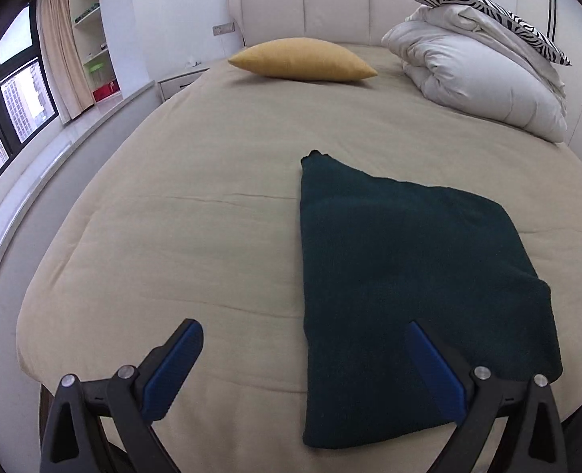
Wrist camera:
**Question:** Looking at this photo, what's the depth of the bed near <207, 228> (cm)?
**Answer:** 24.9 cm

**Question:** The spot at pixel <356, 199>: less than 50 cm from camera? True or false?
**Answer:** true

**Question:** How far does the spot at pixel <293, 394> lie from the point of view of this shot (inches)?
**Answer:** 5.7 in

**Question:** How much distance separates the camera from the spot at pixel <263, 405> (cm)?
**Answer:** 14.0 cm

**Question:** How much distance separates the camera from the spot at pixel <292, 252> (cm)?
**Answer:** 22.3 cm

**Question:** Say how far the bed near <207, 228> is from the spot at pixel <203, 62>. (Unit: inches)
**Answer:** 78.1 in

